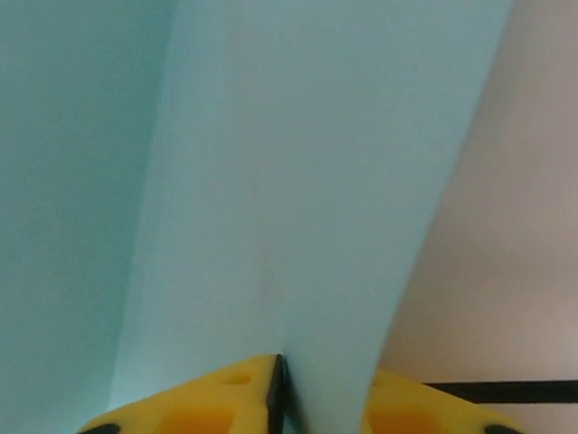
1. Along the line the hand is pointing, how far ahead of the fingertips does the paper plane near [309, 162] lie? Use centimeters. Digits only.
2.5
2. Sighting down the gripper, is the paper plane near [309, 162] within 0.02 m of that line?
No.
